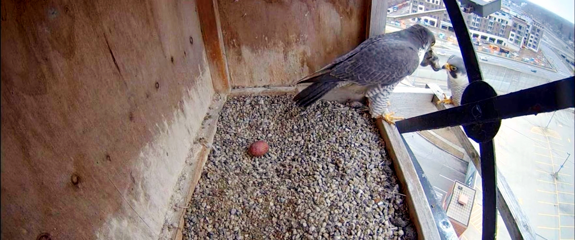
<question>Relative to the camera, is point <77, 201> farther off than point <409, 179>? (yes/no)</question>
<answer>No</answer>
<question>How much distance separates the camera from the metal hub at pixel <478, 111>?</question>
<answer>The metal hub at pixel <478, 111> sits about 35.1 inches away.</answer>
<question>Need the closer of point <512, 167> and point <47, 96> to the camera.</question>
<answer>The nearer one is point <47, 96>.</answer>
